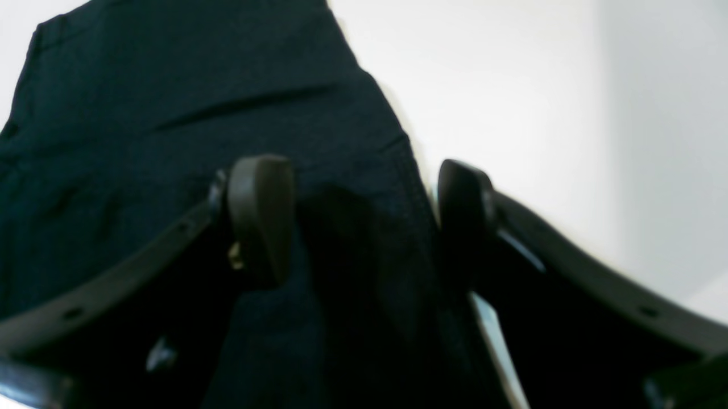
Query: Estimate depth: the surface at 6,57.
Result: 21.1 centimeters
